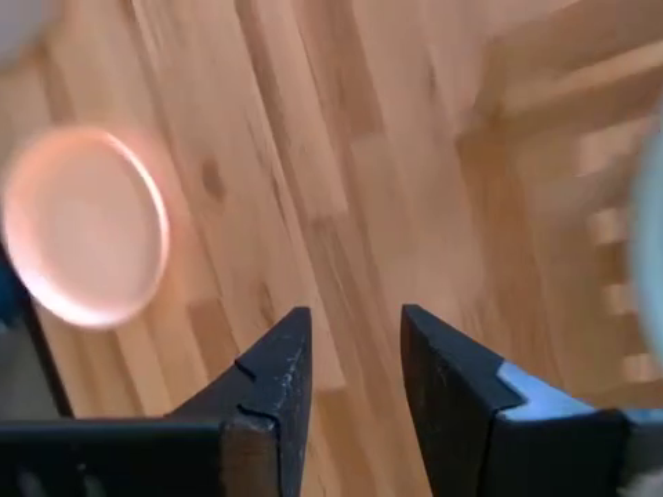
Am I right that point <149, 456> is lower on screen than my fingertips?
yes
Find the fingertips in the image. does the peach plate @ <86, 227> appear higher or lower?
higher
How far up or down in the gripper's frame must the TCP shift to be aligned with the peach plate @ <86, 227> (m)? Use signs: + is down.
0.076
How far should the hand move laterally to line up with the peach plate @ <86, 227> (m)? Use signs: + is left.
0.233
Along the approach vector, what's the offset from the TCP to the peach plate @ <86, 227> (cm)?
31.6
